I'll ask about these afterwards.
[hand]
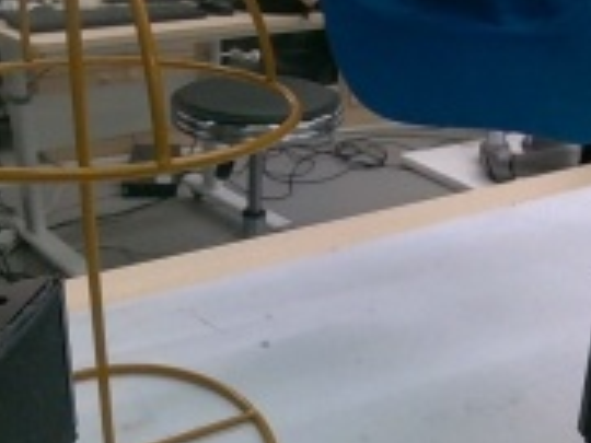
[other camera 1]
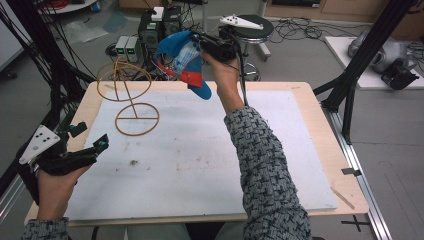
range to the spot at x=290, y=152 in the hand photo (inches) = 114
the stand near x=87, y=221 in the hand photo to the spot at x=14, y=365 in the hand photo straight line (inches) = 8
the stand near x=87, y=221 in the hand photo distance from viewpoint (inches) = 11
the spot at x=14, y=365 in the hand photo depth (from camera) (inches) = 3
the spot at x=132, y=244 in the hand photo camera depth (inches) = 82
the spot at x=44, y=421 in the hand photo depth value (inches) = 3
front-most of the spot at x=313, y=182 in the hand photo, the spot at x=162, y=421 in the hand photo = spot at x=162, y=421 in the hand photo
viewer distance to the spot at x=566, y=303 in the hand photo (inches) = 20
